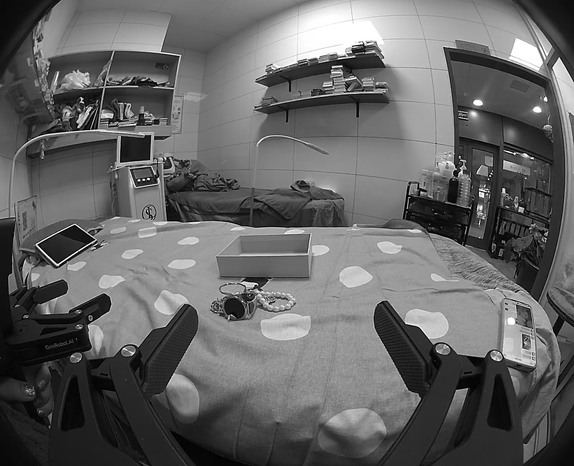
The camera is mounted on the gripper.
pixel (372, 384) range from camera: 18.5 centimeters
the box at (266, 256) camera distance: 44.1 centimeters
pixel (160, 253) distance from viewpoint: 55.7 centimeters
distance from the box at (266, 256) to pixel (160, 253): 33.9 centimeters
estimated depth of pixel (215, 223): 82.8 centimeters
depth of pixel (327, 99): 141.6 centimeters
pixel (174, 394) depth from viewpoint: 17.8 centimeters
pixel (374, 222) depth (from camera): 156.6 centimeters
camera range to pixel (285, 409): 17.0 centimeters
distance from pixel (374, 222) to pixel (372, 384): 152.2 centimeters
